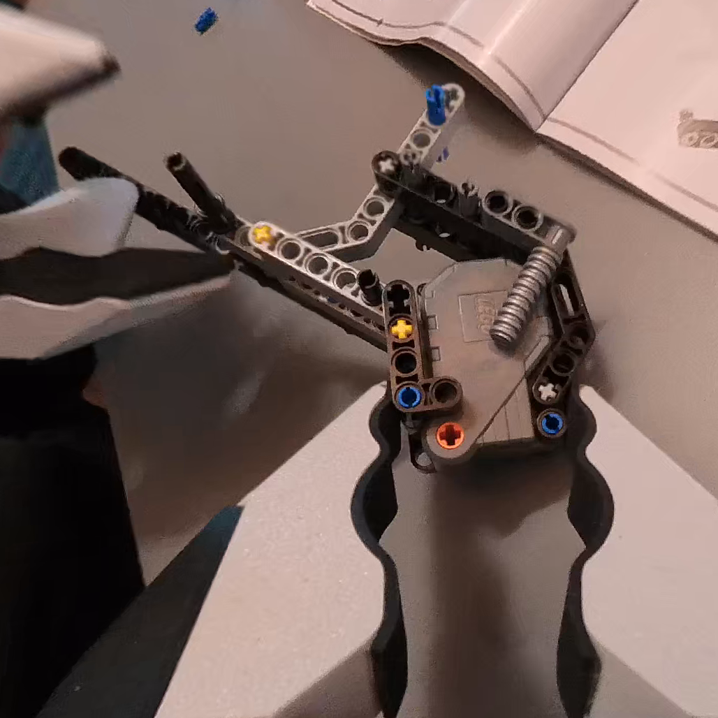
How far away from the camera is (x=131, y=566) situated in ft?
0.931

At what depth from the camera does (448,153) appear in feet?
0.708

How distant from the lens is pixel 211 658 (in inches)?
2.72

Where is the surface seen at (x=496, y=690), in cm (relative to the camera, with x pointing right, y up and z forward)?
(3.7, -8.9, 13.5)

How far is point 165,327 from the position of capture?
319 mm

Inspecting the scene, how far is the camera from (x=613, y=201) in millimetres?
161

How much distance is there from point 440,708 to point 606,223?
0.148m

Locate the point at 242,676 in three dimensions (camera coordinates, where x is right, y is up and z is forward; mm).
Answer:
(-13, -38, 66)

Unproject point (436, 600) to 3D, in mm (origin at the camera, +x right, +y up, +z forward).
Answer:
(23, -72, 157)

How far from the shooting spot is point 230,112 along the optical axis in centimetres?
34.2

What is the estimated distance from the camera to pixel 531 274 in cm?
12.9

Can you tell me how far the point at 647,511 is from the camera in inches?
3.18

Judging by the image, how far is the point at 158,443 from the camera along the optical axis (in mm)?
289
